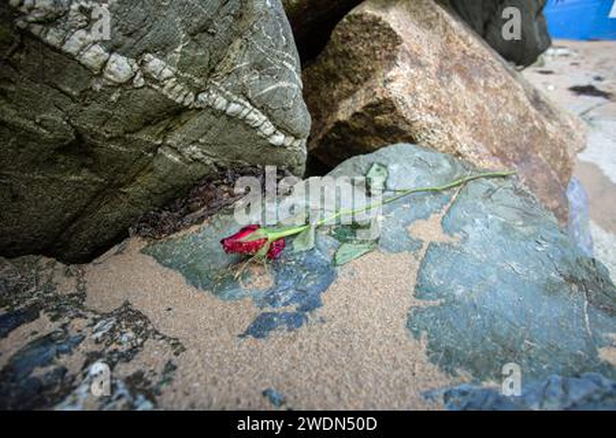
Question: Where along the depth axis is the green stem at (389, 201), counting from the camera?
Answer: 24.4 inches

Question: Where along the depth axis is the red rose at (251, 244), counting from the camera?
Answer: 19.9 inches

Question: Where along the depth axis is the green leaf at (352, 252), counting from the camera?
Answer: 21.2 inches

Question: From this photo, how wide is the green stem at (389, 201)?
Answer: 0.2 inches

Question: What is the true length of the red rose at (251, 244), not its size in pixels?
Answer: 2.5 inches

